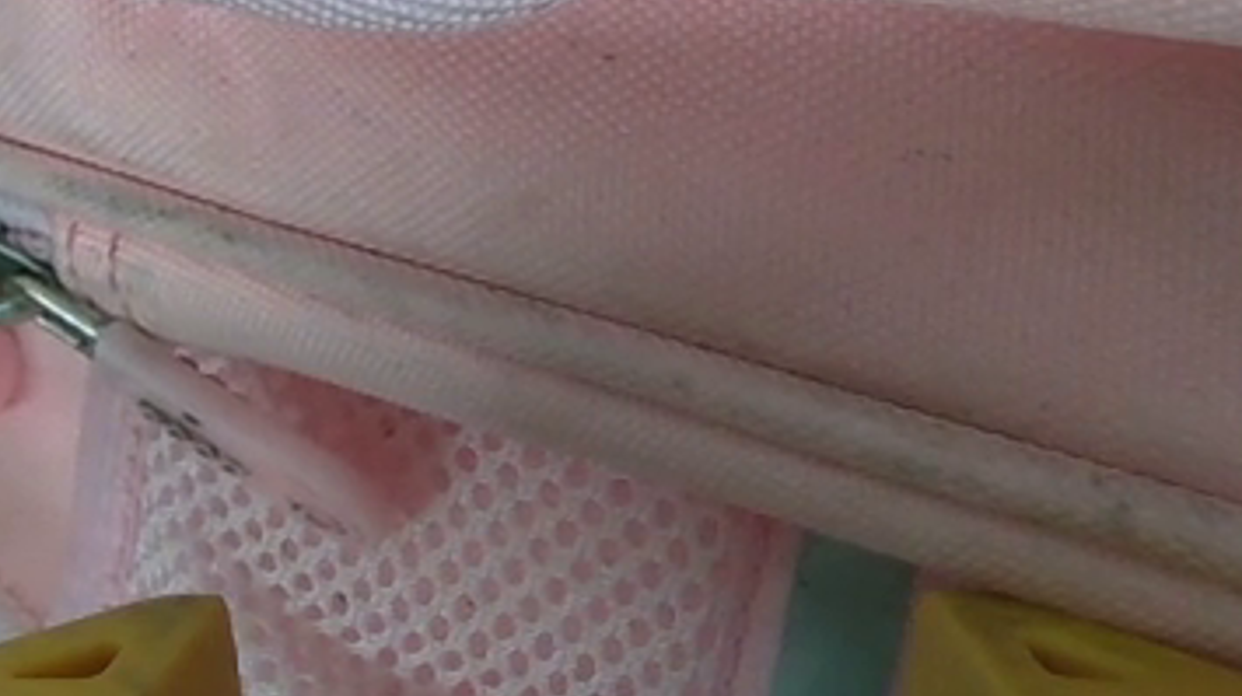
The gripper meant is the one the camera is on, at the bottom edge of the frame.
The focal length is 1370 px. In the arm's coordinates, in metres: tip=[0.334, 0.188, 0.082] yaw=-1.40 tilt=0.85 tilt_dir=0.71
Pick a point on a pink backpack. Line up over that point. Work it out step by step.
Pink backpack: pixel (718, 180)
Where the gripper would land: (682, 667)
Error right in the image ≈ 0.016 m
Error up in the image ≈ 0.032 m
Image right, in the arm's axes = (cos(yaw), sin(yaw)) = (cos(-1.40), sin(-1.40)) = (0.170, -0.985)
Image up, in the arm's axes = (-sin(yaw), cos(yaw)) = (0.985, 0.170)
Move = error right × image right + error up × image up = 0.016 × (0.170, -0.985) + 0.032 × (0.985, 0.170) = (0.034, -0.010) m
Target = tip + move = (0.334, 0.188) + (0.034, -0.010) = (0.368, 0.178) m
Length of the move = √(0.034² + (-0.010)²) = 0.035 m
Lined up before moving (within 0.02 m)? 0.035 ≥ 0.02, so no
